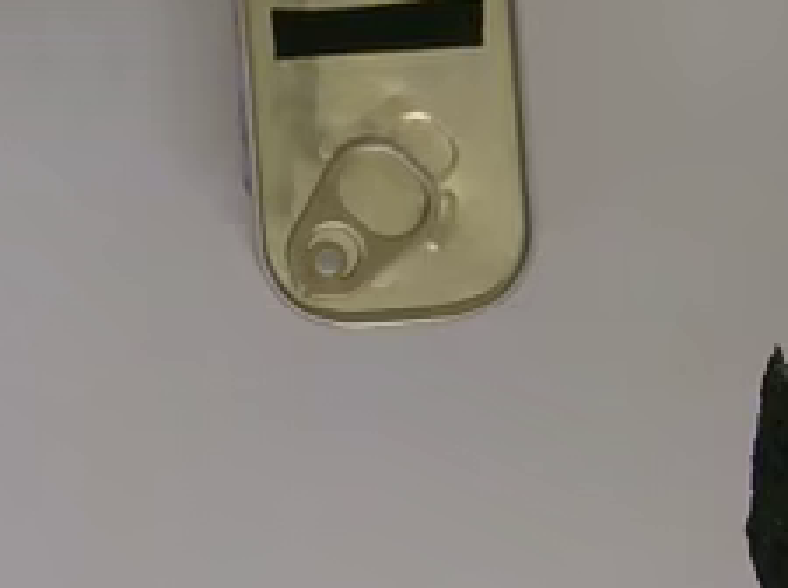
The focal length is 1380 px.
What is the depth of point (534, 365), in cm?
32.8
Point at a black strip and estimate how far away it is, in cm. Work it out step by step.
Pixel: (422, 26)
Edge pixels: (273, 34), (480, 21)
Apparent size = sqrt((480 - 273)**2 + (34 - 21)**2) = 207 px
Actual size ~ 4.2 cm
Distance from the camera = focal length * actual size / apparent size = 1380 * 4.2 / 207 = 28.0 cm
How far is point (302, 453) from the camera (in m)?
0.32
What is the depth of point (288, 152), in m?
0.27
